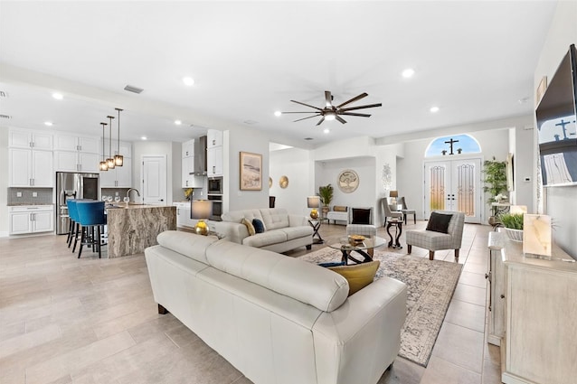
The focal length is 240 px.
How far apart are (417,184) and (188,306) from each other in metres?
10.3

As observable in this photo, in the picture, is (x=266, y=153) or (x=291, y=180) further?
(x=291, y=180)

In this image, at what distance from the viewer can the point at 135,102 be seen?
4231mm

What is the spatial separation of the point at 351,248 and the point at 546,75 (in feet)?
9.13

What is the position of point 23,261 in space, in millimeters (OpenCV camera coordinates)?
(-4506, 1189, 4167)

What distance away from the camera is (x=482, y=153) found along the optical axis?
8.77 m

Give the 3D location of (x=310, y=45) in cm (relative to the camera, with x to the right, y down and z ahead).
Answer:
(25, -163, 272)

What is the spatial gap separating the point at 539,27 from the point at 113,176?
31.4 ft

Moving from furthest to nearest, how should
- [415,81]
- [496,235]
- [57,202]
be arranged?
[57,202] > [415,81] > [496,235]

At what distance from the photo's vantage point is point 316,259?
431 centimetres

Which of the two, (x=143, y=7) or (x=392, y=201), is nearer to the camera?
(x=143, y=7)

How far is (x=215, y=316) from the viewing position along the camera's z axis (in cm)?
162

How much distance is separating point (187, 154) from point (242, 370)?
7.62m

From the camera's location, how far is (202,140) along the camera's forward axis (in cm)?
739

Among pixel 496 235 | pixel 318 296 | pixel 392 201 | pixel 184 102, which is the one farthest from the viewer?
pixel 392 201

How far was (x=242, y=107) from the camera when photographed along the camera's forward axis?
189 inches

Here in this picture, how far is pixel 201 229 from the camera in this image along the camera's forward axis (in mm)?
3314

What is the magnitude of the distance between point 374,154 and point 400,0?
5.88m

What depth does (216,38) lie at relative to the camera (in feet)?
8.49

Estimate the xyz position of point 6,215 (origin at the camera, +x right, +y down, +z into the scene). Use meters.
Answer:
(-7.01, 0.59, 6.09)

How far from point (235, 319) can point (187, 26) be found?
2648mm

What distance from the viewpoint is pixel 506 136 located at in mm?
8329

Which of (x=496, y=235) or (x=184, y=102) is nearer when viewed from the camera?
(x=496, y=235)
